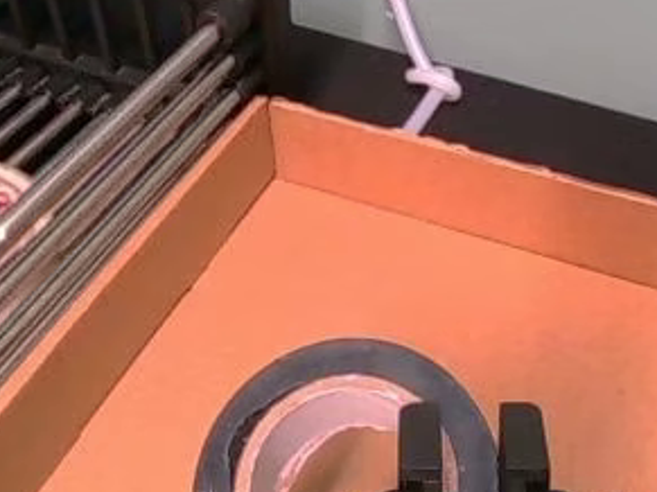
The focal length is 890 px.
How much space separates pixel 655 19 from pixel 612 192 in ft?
0.362

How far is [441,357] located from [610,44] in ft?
0.570

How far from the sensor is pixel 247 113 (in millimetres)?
332

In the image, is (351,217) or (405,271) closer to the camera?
(405,271)

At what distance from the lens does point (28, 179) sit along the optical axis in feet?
1.097

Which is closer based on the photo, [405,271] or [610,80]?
[405,271]

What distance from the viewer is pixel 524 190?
0.312m

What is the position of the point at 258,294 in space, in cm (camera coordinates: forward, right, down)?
(32.3, -2.4, 1.6)

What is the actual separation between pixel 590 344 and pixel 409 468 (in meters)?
0.150

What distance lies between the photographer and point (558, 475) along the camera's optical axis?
265mm

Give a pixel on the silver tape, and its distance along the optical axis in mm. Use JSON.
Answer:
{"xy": [333, 472], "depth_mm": 272}

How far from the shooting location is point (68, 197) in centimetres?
27.2

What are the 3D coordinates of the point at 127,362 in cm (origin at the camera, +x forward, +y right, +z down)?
(30.2, -6.4, 3.7)

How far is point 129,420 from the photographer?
29.0 centimetres

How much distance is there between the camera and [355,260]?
332 mm

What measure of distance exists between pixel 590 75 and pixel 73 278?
245mm

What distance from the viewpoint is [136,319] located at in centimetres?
29.8
